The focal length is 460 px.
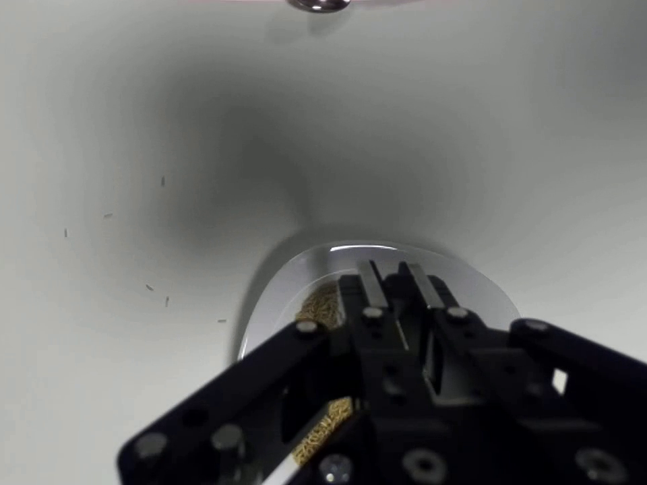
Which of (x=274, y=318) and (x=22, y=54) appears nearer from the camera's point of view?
(x=274, y=318)

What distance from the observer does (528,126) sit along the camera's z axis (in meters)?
0.397

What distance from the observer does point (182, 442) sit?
0.272 ft

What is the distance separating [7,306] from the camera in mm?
378

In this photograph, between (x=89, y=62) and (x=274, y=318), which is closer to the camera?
(x=274, y=318)

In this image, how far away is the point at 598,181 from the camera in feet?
1.287

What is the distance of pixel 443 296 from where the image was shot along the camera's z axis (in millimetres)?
145

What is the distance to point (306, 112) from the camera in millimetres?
397

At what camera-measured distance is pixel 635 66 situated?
1.322 feet

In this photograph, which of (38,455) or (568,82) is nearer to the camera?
(38,455)

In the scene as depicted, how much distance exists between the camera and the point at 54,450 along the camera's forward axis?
36.7 cm

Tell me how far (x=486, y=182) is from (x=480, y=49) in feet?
0.381

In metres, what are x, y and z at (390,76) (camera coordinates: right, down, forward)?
(0.057, -0.143, 0.401)

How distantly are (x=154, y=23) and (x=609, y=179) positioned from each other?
412 millimetres

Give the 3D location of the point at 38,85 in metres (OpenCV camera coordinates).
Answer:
(-0.254, -0.140, 0.398)

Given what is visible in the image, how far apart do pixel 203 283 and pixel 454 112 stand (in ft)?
0.843

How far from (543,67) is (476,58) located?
57 millimetres

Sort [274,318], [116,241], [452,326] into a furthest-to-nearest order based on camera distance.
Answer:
[116,241] → [274,318] → [452,326]

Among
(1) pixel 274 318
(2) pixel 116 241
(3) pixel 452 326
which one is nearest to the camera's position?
(3) pixel 452 326

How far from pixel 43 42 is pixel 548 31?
44.4 centimetres

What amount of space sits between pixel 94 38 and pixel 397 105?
0.275m

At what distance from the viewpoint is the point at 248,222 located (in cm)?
38.7

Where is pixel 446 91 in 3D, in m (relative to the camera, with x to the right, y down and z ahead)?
(0.104, -0.129, 0.399)
